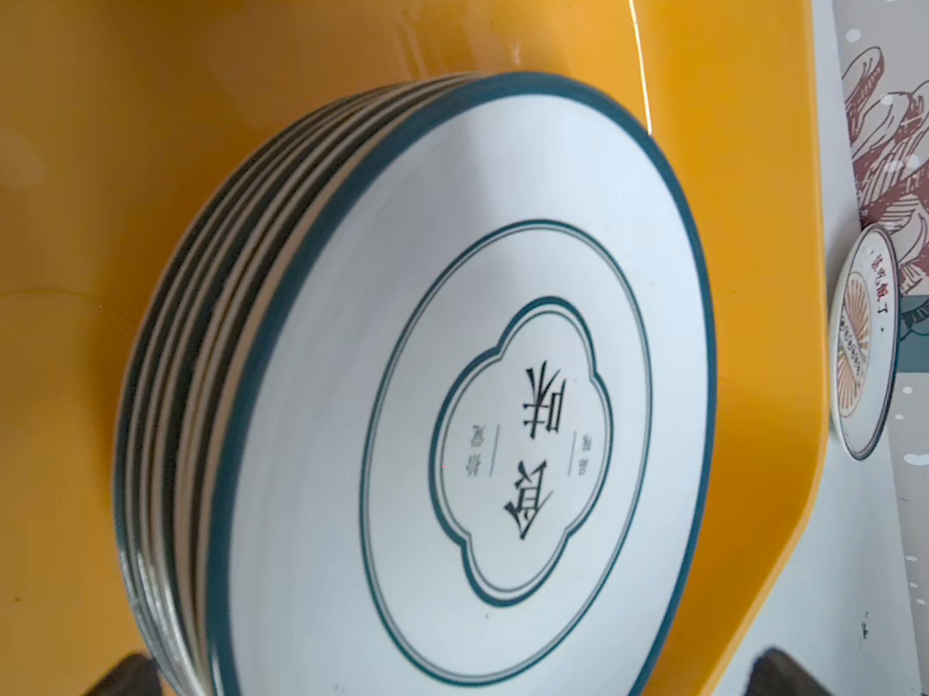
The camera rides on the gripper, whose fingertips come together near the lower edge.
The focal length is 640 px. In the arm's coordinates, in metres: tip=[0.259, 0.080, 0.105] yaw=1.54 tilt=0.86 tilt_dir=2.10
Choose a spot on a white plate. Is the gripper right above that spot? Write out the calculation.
White plate: pixel (431, 659)
Spot straight below the gripper: (315, 605)
Offset right in the image ≈ 0.033 m
Offset up in the image ≈ -0.024 m
Image right, in the arm's axes = (cos(yaw), sin(yaw)) = (cos(1.54), sin(1.54)) = (0.031, 1.000)
Image up, in the arm's axes = (-sin(yaw), cos(yaw)) = (-1.000, 0.031)
Move = offset right × image right + offset up × image up = 0.033 × (0.031, 1.000) + (-0.024) × (-1.000, 0.031) = (0.025, 0.032) m
Target = tip + move = (0.259, 0.080) + (0.025, 0.032) = (0.284, 0.112) m
Length of the move = √(0.025² + 0.032²) = 0.041 m
Lined up (within 0.02 m)? 0.041 ≥ 0.02, so no
